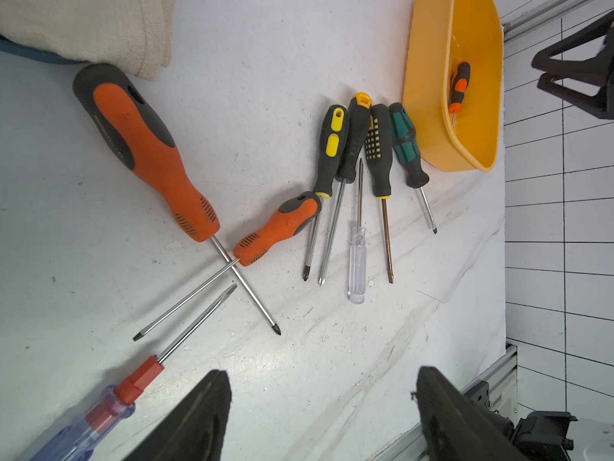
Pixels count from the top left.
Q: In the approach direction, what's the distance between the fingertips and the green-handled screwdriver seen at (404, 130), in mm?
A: Roughly 250 mm ahead of the tips.
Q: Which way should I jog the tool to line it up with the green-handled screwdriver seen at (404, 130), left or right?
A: I'd say right.
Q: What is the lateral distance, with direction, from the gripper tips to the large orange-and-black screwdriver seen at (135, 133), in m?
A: 0.093 m to the left to line up with the large orange-and-black screwdriver seen at (135, 133).
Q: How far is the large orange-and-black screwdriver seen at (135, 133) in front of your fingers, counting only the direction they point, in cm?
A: 8.0 cm or so.
